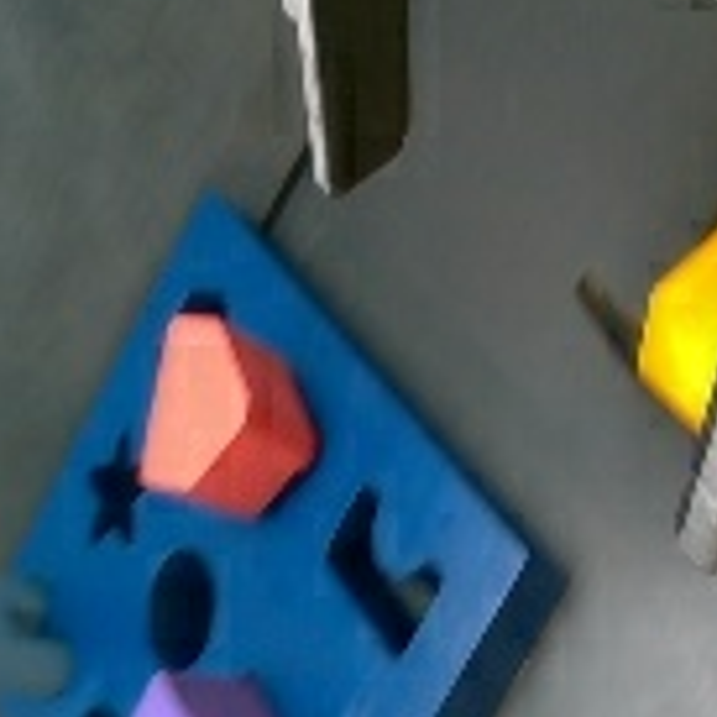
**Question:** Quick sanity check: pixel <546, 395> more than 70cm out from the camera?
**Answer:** No

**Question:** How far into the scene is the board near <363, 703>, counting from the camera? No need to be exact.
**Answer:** The camera sees the board near <363, 703> at a depth of 32cm.

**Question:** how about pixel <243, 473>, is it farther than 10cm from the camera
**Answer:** Yes

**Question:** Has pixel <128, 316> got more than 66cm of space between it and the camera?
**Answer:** No

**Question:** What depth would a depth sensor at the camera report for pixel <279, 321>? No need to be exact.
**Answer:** Pixel <279, 321> appears at a camera distance of 39cm.

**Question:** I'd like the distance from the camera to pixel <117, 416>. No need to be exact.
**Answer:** The distance from the camera to pixel <117, 416> is 43cm.

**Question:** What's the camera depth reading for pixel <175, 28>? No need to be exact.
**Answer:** Pixel <175, 28> is at a depth of 45cm.

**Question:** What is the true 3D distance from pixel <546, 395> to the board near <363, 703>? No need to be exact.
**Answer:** The estimated distance from the board near <363, 703> to pixel <546, 395> is 13cm.

